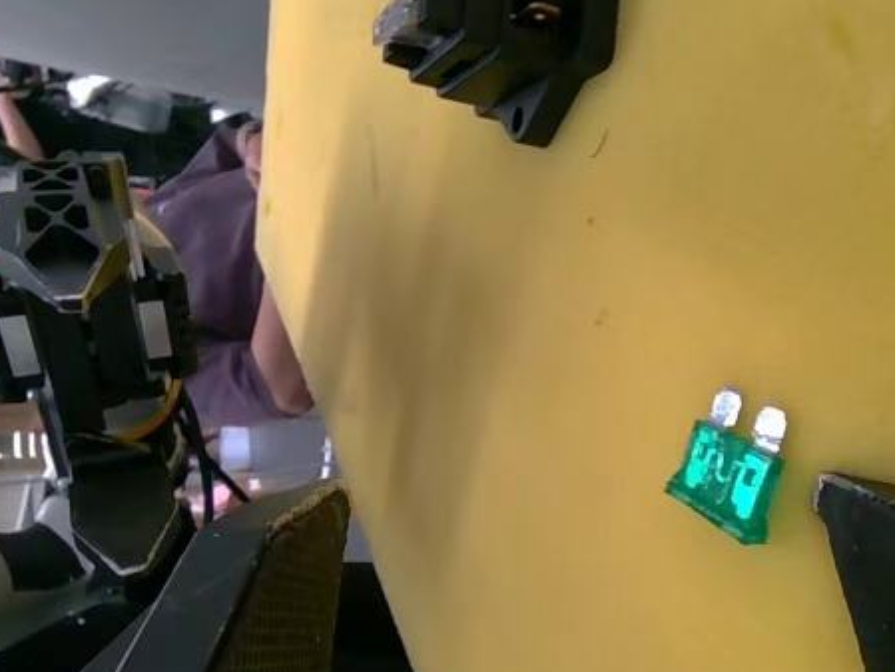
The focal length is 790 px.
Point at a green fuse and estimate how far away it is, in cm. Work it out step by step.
Location: (724, 475)
Endpoints: (711, 522), (761, 414)
Size in the image = sqrt((761 - 711)^2 + (522 - 414)^2) = 119 px
True size ≈ 1.8 cm
Distance from the camera = focal length * true size / size in the image = 790 * 1.8 / 119 = 11.9 cm
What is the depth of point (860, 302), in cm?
9.6
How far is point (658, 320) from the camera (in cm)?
13.3
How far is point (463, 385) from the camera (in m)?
0.21
